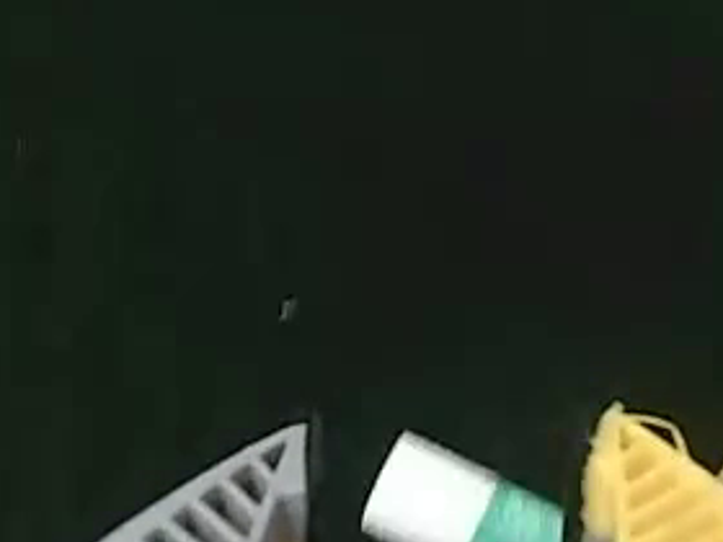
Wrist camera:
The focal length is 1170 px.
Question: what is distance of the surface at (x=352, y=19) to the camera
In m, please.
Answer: 0.329 m.

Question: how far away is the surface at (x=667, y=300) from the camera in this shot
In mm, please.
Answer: 295 mm.

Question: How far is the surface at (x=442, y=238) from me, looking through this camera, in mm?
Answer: 299 mm.

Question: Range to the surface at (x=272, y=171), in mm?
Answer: 305 mm.

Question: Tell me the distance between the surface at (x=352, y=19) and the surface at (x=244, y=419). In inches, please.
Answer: 4.8 in.

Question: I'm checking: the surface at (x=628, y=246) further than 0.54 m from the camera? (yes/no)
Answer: No.

